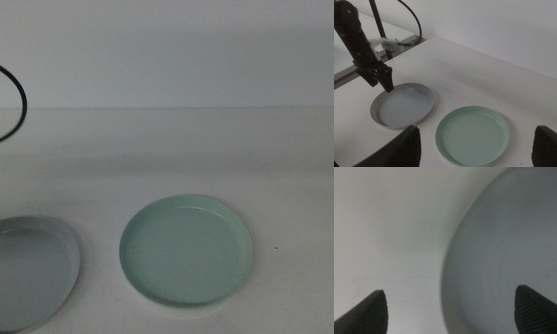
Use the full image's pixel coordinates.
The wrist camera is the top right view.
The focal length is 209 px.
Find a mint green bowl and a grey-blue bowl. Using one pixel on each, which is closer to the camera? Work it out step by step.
Mint green bowl: at (472, 135), depth ≈ 53.9 cm
Grey-blue bowl: at (403, 106), depth ≈ 64.0 cm
Depths: 53.9 < 64.0
Closer: mint green bowl
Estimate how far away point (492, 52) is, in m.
0.814
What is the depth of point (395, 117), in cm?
60.7
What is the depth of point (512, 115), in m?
0.589
